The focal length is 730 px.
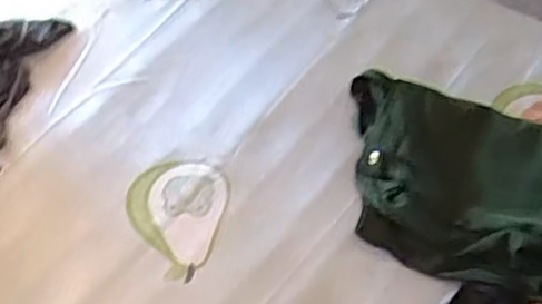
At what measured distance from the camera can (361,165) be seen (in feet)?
3.38

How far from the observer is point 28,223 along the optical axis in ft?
3.33

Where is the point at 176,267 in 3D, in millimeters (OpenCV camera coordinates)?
(-124, 152, 964)

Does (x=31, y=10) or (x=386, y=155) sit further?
(x=31, y=10)

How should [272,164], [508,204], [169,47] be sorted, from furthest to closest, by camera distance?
[169,47] > [272,164] > [508,204]

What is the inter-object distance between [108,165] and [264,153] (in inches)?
8.96

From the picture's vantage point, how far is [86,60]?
4.062 ft

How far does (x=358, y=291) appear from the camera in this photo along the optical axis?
0.93m

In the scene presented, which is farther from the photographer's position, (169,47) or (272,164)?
(169,47)

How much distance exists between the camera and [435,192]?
3.144 feet

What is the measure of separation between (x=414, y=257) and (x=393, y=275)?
36 mm

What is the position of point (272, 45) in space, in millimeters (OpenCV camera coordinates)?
(2, -174, 1204)

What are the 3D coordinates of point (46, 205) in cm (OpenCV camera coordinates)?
(-31.4, 7.5, 103.1)

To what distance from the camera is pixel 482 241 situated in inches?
35.95

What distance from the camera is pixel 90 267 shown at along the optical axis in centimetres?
96.8

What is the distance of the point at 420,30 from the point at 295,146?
0.28 meters

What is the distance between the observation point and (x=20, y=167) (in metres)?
1.07

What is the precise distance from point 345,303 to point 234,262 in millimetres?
157

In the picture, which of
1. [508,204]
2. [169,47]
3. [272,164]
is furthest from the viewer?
[169,47]

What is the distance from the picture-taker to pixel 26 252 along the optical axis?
986mm

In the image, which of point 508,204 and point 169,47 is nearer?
point 508,204

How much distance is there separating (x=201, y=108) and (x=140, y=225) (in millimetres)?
234
